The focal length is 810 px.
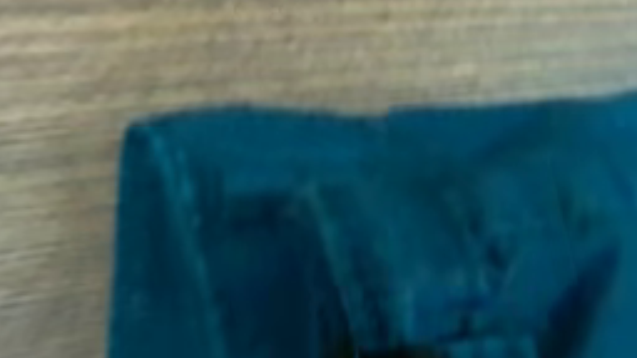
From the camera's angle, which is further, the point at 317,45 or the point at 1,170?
the point at 317,45

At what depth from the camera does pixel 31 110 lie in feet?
0.43

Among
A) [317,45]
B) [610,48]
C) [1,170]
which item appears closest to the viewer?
[1,170]

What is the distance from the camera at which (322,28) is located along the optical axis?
5.97 inches

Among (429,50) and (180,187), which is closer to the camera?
(180,187)

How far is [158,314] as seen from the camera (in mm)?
129

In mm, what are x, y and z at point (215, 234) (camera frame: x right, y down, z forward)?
(-16, 9, 132)

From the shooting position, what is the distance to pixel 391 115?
0.500ft

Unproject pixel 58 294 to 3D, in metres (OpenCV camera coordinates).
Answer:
(-0.039, 0.017, 0.128)

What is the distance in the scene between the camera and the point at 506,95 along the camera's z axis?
16.2 cm

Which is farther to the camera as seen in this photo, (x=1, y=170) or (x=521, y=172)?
(x=521, y=172)

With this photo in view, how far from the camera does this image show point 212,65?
0.14 metres

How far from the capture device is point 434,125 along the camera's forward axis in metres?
0.15

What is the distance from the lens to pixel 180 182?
5.24 inches

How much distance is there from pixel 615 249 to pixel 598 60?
1.68 inches

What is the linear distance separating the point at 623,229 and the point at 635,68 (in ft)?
0.13

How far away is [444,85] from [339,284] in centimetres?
4.7

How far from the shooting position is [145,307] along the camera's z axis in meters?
0.13

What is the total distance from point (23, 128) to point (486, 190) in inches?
3.16

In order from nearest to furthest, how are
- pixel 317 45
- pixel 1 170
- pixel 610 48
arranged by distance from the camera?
pixel 1 170 < pixel 317 45 < pixel 610 48

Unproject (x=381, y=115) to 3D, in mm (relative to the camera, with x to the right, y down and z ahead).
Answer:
(12, -12, 152)

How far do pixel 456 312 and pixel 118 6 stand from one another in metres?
0.08

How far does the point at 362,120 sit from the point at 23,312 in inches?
2.53
